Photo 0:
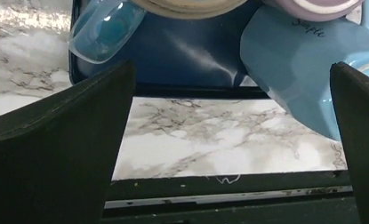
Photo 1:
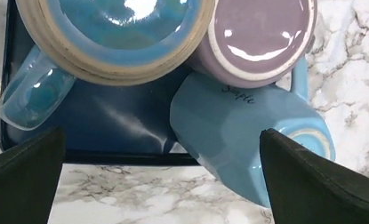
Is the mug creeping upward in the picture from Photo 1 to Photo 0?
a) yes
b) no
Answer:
a
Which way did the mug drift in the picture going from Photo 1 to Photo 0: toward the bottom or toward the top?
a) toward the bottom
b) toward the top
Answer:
b
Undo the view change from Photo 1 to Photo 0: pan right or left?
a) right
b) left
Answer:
a
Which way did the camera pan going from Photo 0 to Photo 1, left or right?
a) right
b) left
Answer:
a
